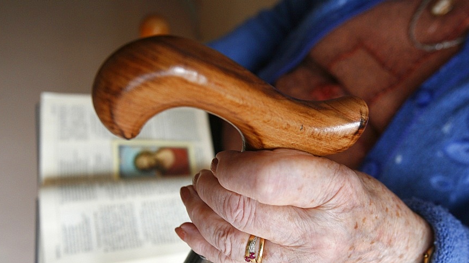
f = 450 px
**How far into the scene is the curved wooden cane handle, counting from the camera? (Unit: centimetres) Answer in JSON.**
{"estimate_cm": 21.6}

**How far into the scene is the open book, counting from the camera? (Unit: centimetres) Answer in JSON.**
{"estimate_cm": 52.1}

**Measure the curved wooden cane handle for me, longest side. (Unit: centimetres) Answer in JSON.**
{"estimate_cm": 13.0}

